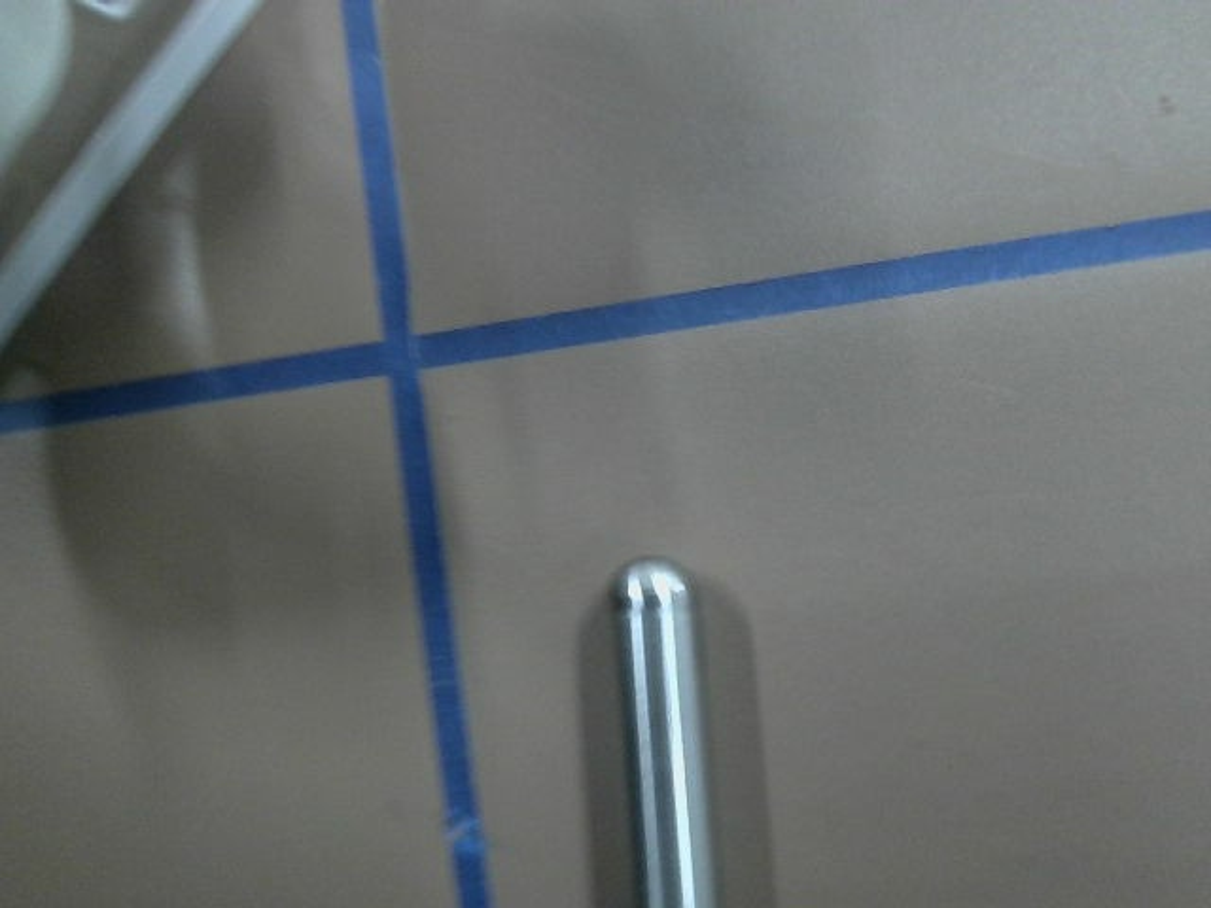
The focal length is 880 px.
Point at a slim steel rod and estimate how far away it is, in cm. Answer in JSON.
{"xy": [657, 623], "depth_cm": 21.7}
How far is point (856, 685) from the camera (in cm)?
22.7
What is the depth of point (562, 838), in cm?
23.9
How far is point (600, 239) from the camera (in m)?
0.238
